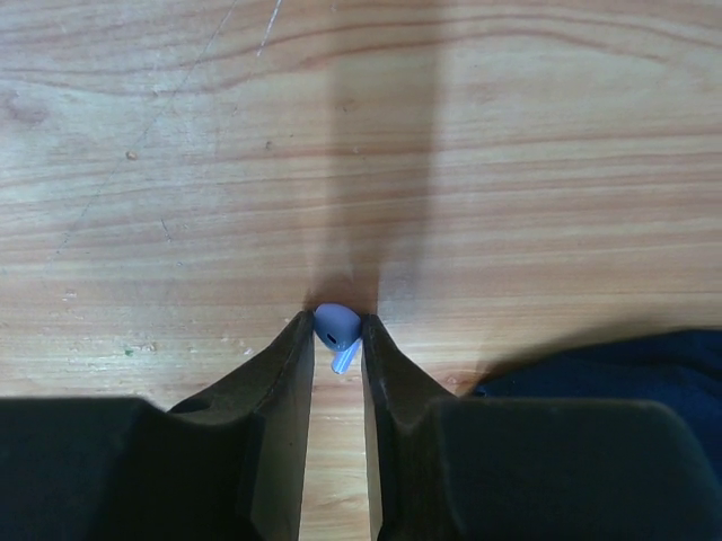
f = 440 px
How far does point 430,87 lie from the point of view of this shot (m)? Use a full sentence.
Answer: Point 430,87 appears at a camera distance of 0.104 m.
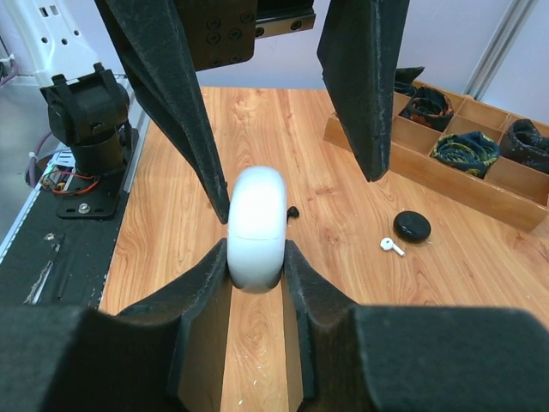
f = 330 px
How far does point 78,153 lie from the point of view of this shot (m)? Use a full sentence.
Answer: Point 78,153 appears at a camera distance of 0.436 m.
